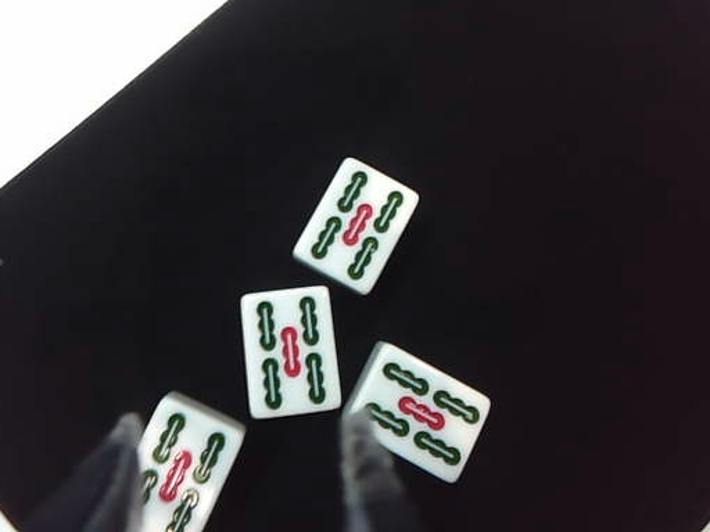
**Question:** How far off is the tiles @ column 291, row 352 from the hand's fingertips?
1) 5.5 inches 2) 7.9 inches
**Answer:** 1

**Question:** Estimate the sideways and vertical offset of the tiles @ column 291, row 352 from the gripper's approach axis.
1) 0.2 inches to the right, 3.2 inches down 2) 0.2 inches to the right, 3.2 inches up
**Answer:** 1

